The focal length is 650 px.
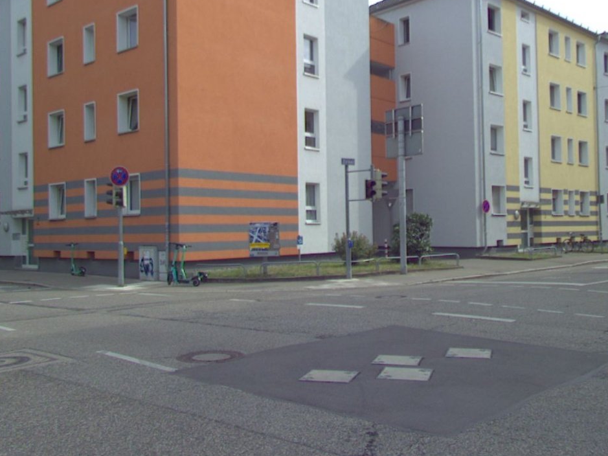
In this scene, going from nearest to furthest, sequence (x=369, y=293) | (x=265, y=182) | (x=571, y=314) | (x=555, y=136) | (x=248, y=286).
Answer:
(x=571, y=314) → (x=369, y=293) → (x=248, y=286) → (x=265, y=182) → (x=555, y=136)

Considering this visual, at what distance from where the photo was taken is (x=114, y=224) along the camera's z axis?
22573 millimetres

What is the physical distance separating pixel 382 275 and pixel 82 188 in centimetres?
1149

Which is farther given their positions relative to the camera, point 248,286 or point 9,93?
point 9,93

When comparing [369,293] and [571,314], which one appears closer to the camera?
[571,314]

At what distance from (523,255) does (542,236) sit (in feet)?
4.94

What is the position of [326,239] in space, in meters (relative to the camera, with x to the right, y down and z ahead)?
(0.91, 0.42, 25.22)

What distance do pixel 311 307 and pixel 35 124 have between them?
17.7 metres

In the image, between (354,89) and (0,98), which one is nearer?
(354,89)

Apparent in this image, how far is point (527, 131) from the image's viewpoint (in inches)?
1262

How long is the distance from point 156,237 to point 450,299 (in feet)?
33.4

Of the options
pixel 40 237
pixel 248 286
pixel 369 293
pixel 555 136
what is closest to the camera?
pixel 369 293

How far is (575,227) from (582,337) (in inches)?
1101

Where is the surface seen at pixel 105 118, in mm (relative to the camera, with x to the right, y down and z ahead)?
(-6949, -3740, 22920)

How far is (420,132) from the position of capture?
20.6 metres

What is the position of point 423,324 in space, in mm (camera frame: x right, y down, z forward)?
(1945, 1523, 10464)

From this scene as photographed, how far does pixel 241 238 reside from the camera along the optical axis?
863 inches

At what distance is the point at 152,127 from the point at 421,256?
10.2m

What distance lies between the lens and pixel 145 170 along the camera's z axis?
69.7 feet

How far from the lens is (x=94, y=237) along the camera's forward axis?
23.5m

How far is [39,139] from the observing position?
26267mm

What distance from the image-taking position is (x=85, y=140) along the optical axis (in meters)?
24.0

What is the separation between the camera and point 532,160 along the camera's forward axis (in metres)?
31.9
